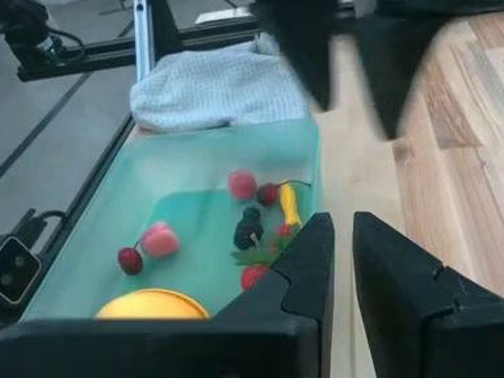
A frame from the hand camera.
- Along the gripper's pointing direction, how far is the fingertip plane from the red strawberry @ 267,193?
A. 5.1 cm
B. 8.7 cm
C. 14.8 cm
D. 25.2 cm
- D
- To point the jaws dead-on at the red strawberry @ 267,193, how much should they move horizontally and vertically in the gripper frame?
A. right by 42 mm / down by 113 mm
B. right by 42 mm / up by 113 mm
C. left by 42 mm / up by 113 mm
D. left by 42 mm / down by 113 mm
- D
